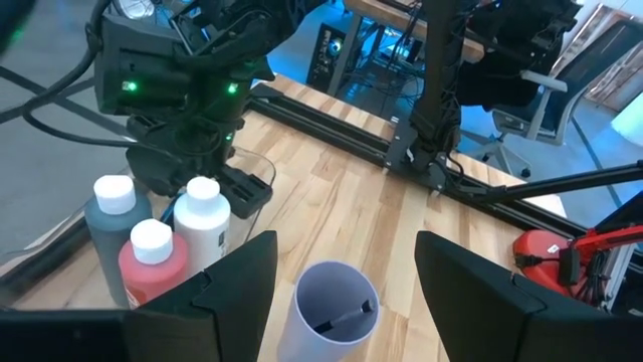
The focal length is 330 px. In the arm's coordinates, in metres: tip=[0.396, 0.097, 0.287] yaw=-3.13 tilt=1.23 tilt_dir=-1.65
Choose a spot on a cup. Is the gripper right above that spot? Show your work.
Cup: at (334, 288)
Spot straight below the gripper: below the picture
Offset right in the picture ≈ 0.047 m
Offset up in the picture ≈ 0.106 m
Picture right, in the arm's axes = (cos(yaw), sin(yaw)) = (cos(-3.13), sin(-3.13)) = (-1.000, -0.012)
Picture up, in the arm's axes = (-sin(yaw), cos(yaw)) = (0.012, -1.000)
Move = offset right × picture right + offset up × picture up = 0.047 × (-1.000, -0.012) + 0.106 × (0.012, -1.000) = (-0.046, -0.107) m
Goal = tip + move = (0.396, 0.097) + (-0.046, -0.107) = (0.350, -0.010) m
Length of the move = √((-0.046)² + (-0.107)²) = 0.116 m
Lined up (within 0.02 m)? 0.116 ≥ 0.02, so no
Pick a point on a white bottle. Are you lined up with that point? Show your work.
White bottle: at (202, 207)
Spot straight below the gripper: below the picture
Offset right in the picture ≈ -0.085 m
Offset up in the picture ≈ 0.128 m
Picture right, in the arm's axes = (cos(yaw), sin(yaw)) = (cos(-3.13), sin(-3.13)) = (-1.000, -0.012)
Picture up, in the arm's axes = (-sin(yaw), cos(yaw)) = (0.012, -1.000)
Move = offset right × picture right + offset up × picture up = -0.085 × (-1.000, -0.012) + 0.128 × (0.012, -1.000) = (0.087, -0.127) m
Goal = tip + move = (0.396, 0.097) + (0.087, -0.127) = (0.483, -0.030) m
Length of the move = √(0.087² + (-0.127)²) = 0.154 m
Lined up (within 0.02 m)? 0.154 ≥ 0.02, so no
